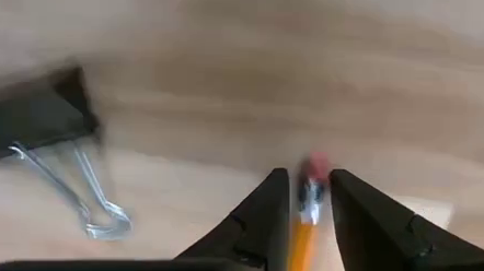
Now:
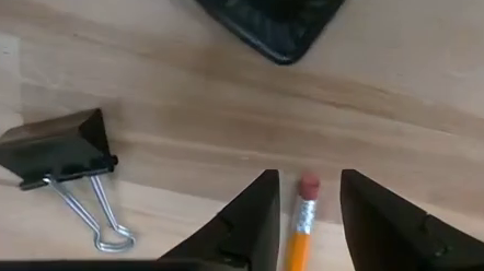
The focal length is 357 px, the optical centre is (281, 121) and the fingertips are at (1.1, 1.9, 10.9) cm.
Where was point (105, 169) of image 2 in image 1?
[84, 132]
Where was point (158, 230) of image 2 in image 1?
[155, 206]
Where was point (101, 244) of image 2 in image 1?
[90, 225]
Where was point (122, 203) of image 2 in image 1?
[111, 176]
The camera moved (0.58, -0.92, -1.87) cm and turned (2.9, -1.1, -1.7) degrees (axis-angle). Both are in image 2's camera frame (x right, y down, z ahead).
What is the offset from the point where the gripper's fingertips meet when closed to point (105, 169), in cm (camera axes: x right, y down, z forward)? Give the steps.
Same point in image 1: (84, 132)
Lens distortion: small
Without the rotation = (84, 132) rotated by (-2.9, 1.1, 1.7) degrees = (92, 144)
Parallax in y = 144 - 169 = -25 px
Pixels from centre = 144 - 121 = 23 px
Depth = (focal length × move down - pixels from centre × move ahead) / parallax = (357 × (-0.92) - 23 × (-1.87)) / (-25) = (-328.44 - (-43.01)) / (-25) = -285.43 / (-25) = 11.4 cm
Right of the camera = (x - centre x) × depth / focal length = (105 - 281) × 11.4 / 357 = -5.6 cm
Down from the camera = (y - centre y) × depth / focal length = (169 - 121) × 11.4 / 357 = 1.5 cm
From the fingertips = (right, down, depth) - fingertips = (-5.6, 1.5, 11.4) - (1.1, 1.9, 10.9) = (-6.7, -0.4, 0.5) cm
Is that point where the fingertips would close? no
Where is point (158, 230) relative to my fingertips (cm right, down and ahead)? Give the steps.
Same point in image 1: (155, 206)
Lens distortion: small
Without the rotation = (155, 206) rotated by (-2.9, 1.1, 1.7) degrees = (158, 221)
Parallax in y = 221 - 230 = -9 px, too small to triangulate
Depth ≈ 13.2 cm
Right of the camera = (x - centre x) × depth / focal length = (158 - 281) × 13.2 / 357 = -4.5 cm
Down from the camera = (y - centre y) × depth / focal length = (230 - 121) × 13.2 / 357 = 4.0 cm
From the fingertips = (right, down, depth) - fingertips = (-4.5, 4.0, 13.2) - (1.1, 1.9, 10.9) = (-5.6, 2.1, 2.3) cm
Is that point where the fingertips would close? no
